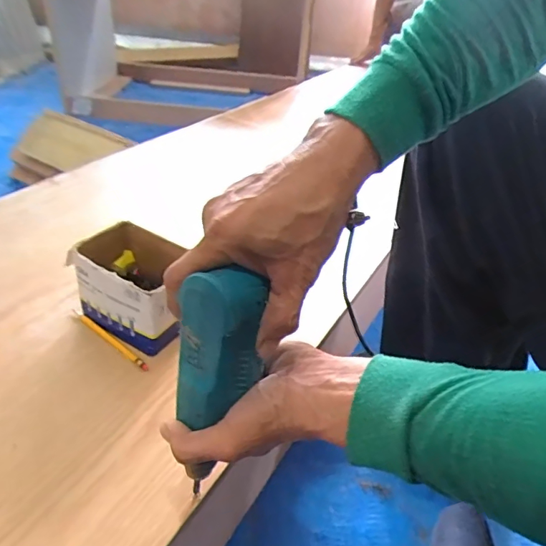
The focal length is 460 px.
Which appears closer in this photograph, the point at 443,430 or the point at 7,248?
the point at 443,430

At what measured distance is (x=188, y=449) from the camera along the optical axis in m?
0.342

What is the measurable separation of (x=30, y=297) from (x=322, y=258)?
1.556 feet

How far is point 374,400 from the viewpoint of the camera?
0.303 metres

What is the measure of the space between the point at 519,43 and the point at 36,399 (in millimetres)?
545

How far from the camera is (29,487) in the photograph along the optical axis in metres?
0.435

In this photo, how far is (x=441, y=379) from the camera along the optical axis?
291 millimetres

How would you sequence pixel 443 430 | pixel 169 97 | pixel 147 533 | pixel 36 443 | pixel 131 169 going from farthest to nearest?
pixel 169 97, pixel 131 169, pixel 36 443, pixel 147 533, pixel 443 430

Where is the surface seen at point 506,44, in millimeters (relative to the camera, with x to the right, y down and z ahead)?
(156, -153, 310)

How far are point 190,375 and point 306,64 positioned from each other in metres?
2.261

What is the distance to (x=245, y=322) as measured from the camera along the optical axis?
0.315 metres

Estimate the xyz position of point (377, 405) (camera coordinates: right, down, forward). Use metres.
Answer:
(0.067, 0.085, 0.300)

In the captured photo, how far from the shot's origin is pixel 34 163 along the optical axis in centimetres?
115.5

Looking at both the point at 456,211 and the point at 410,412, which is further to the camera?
the point at 456,211

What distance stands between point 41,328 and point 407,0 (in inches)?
84.61

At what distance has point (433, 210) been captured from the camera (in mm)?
475

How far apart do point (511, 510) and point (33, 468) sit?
41.7cm

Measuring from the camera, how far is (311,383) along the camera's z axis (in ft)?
1.118

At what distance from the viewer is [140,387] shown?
534 millimetres

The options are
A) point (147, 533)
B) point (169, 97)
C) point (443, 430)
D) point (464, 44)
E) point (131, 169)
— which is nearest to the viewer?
point (443, 430)

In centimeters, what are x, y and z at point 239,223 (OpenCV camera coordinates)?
(-2.2, -3.3, 30.6)

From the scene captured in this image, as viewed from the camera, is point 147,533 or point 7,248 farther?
point 7,248

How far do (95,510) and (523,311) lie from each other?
0.437 m
